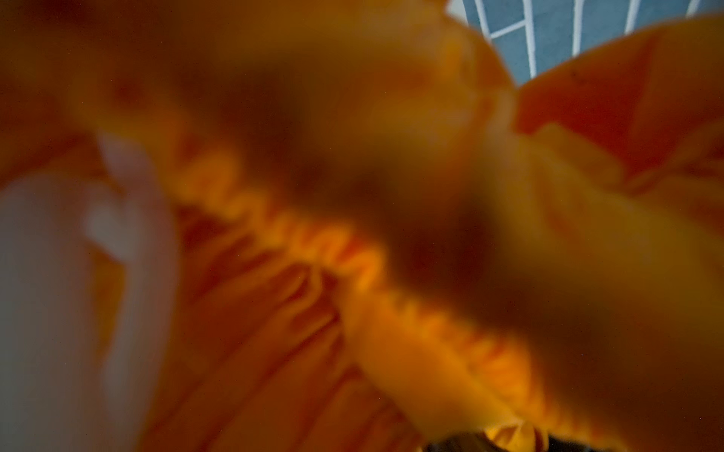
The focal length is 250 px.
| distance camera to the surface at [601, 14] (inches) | 9.9 |
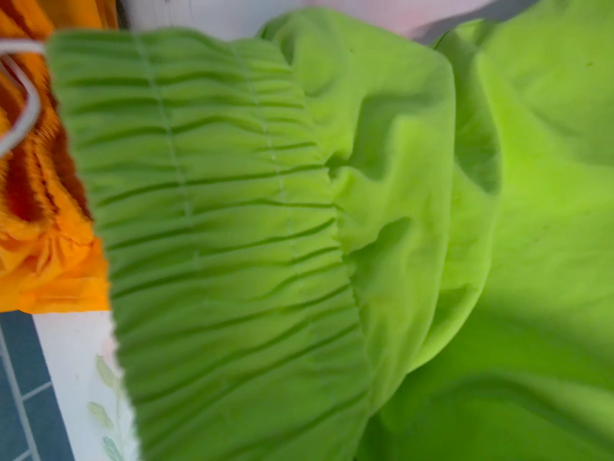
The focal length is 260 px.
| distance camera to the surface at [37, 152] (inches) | 6.6 |
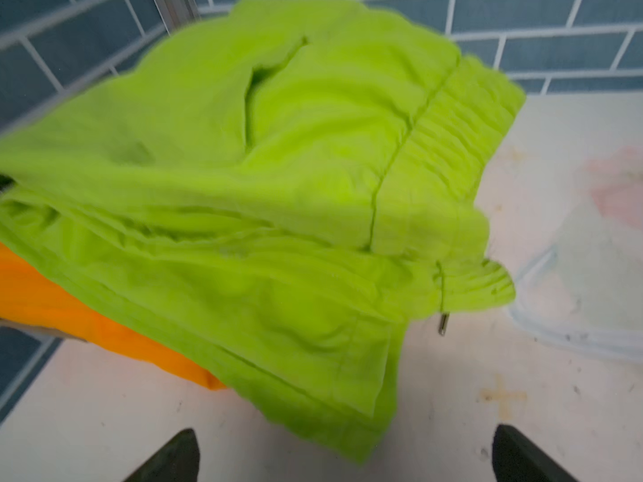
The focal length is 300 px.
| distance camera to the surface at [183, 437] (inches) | 3.5 |
